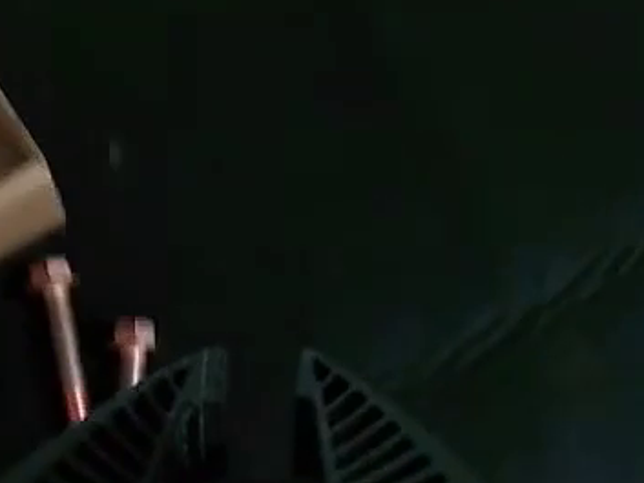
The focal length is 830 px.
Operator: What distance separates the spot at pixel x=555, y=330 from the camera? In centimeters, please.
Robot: About 29.6 centimeters.
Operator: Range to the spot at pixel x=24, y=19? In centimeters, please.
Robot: Looks like 29.7 centimeters.
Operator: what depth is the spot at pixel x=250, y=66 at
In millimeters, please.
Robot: 305 millimeters.
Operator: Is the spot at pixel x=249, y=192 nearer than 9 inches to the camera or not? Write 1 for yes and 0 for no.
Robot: 0
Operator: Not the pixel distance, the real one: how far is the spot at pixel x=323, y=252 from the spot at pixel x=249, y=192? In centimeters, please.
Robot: The distance is about 3.4 centimeters.
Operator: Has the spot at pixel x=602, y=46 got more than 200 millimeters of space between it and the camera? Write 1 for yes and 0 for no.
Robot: 1
